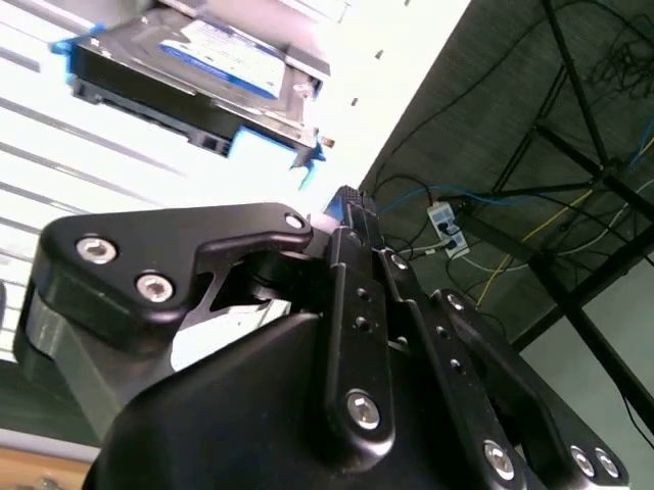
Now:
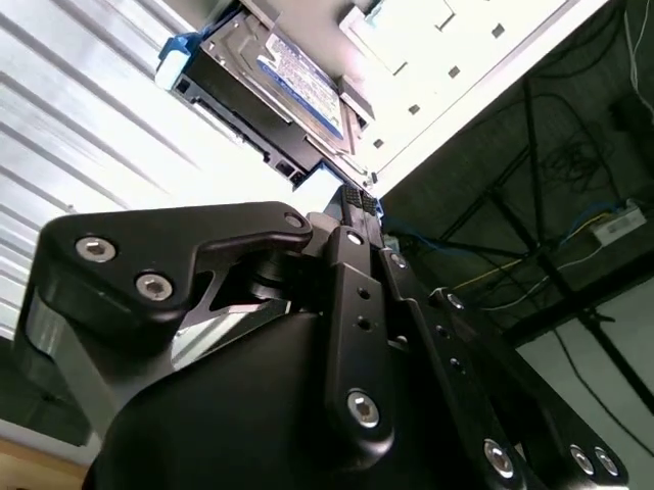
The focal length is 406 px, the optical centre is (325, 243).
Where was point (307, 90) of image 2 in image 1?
[232, 62]
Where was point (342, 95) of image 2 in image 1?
[288, 60]
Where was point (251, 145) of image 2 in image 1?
[169, 129]
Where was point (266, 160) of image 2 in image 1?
[190, 141]
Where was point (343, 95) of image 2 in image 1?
[289, 60]
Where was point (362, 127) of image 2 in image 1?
[317, 86]
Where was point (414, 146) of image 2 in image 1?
[391, 93]
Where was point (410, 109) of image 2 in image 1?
[376, 56]
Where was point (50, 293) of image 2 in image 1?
on the gripper
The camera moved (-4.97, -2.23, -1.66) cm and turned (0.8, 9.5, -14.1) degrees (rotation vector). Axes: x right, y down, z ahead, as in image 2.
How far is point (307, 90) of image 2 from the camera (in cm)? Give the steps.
Match in image 1: (232, 62)
Lens distortion: small
Without the rotation = (232, 62) rotated by (-0.8, -9.5, 14.1) degrees = (209, 35)
Shift in x = 209 − 307 = -98 px
Pixels from centre = 209 − 325 = -116 px
Depth = (focal length × move right − pixels from centre × move ahead) ÷ shift = (406 × (-4.97) − (-116) × (-1.66)) ÷ (-98) = (-2017.82 − 192.56) ÷ (-98) = -2210.38 ÷ (-98) = 22.6 cm
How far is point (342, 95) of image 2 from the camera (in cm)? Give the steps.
Match in image 1: (288, 60)
Lens distortion: small
Without the rotation = (288, 60) rotated by (-0.8, -9.5, 14.1) degrees = (266, 51)
Shift in x = 266 − 342 = -76 px
Pixels from centre = 266 − 325 = -59 px
Depth = (focal length × move right − pixels from centre × move ahead) ÷ shift = (406 × (-4.97) − (-59) × (-1.66)) ÷ (-76) = (-2017.82 − 97.94) ÷ (-76) = -2115.76 ÷ (-76) = 27.8 cm
